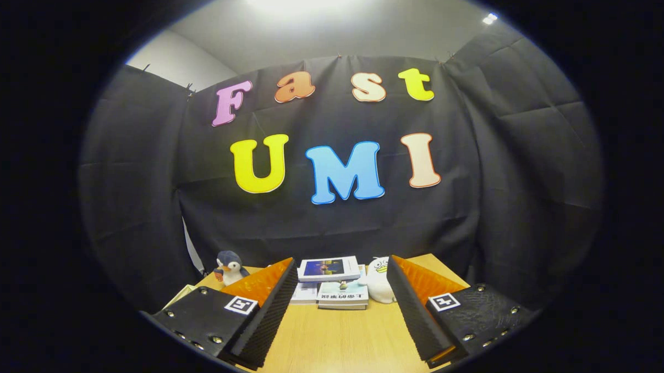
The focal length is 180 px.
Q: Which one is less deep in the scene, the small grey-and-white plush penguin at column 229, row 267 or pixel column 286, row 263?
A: Pixel column 286, row 263.
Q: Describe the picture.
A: A fisheye view shows two gripper fingers over a table with plush toys and books, in front of a dark curtain with colourful letters on it.
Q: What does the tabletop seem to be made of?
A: The tabletop seems to be made of light-coloured wood.
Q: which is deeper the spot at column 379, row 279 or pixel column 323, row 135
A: Pixel column 323, row 135.
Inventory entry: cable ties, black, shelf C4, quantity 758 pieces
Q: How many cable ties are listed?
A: The entry lists 758 pieces.
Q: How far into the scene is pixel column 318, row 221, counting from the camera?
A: 885 millimetres.
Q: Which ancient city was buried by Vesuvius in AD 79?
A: Pompeii
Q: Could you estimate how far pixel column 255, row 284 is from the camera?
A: 94 millimetres.
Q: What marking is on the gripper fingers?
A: Each finger has a small square black-and-white marker on it.
